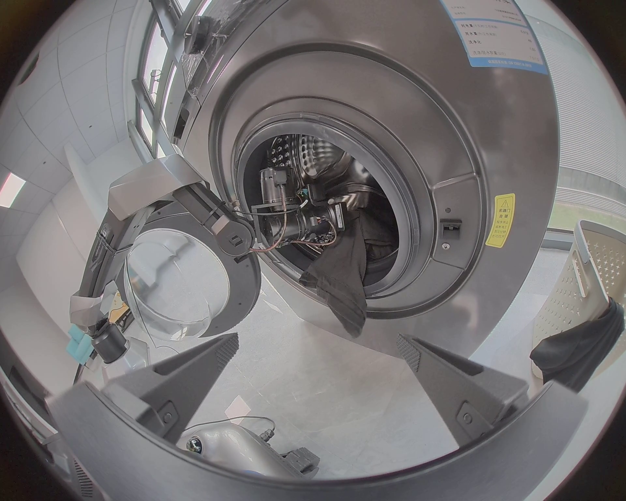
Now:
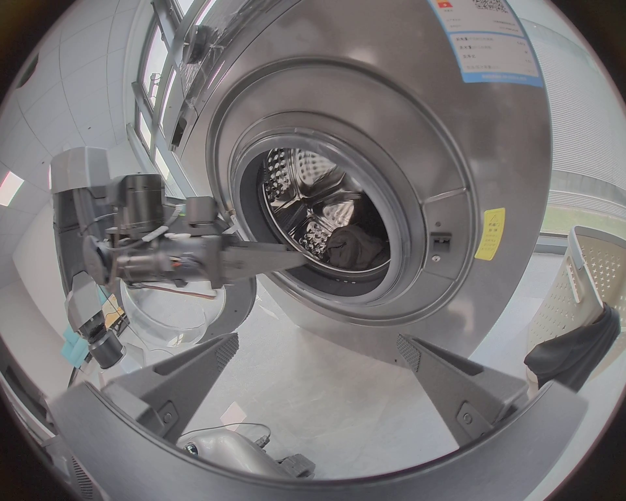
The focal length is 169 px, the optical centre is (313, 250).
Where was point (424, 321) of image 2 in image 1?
[432, 312]
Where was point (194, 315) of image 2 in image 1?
[198, 308]
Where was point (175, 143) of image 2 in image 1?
[177, 135]
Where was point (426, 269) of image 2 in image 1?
[435, 258]
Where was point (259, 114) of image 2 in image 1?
[263, 102]
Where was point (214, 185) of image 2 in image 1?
[217, 176]
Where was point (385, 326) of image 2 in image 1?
[391, 318]
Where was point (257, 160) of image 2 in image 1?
[261, 149]
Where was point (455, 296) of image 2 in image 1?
[463, 286]
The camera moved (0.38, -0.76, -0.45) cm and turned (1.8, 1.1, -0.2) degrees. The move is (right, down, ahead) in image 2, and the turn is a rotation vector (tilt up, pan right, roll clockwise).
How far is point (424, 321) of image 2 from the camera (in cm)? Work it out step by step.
Same point in image 1: (432, 312)
Lens distortion: too large to triangulate
Depth by eye: about 21.8 cm
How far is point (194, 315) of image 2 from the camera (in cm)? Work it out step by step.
Same point in image 1: (198, 308)
Lens distortion: too large to triangulate
Depth by eye: about 39.2 cm
